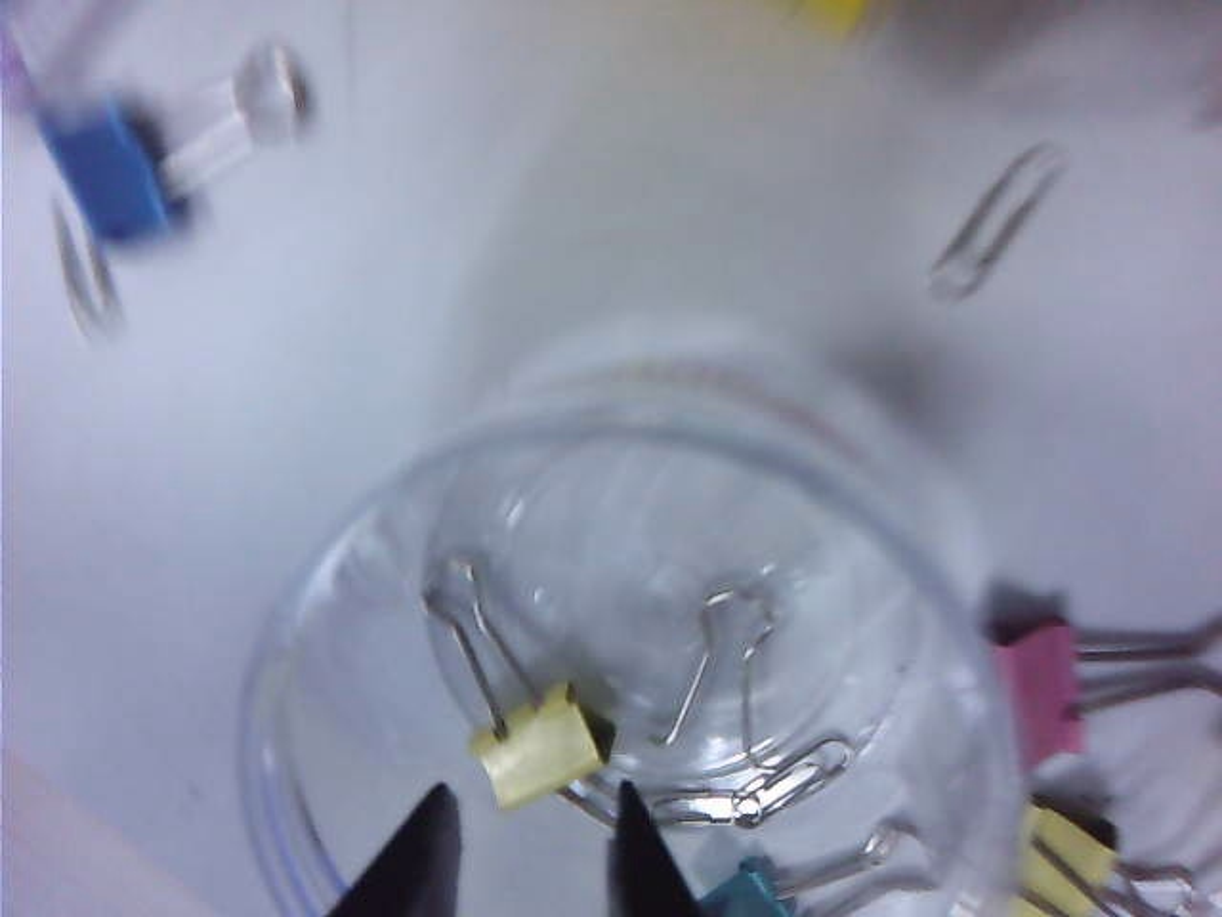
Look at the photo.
The pink clip at (1037, 663) sits, compared with the blue clip at (100, 148), to the right in the photo.
The blue clip at (100, 148), as compared with the yellow binder clip at (548, 744), is found further to the left in the image.
Sliding the pink clip at (1037, 663) over to the blue clip at (100, 148) would move it in the image in this vertical direction: up.
The vertical direction in the picture that takes the blue clip at (100, 148) to the yellow binder clip at (548, 744) is down.
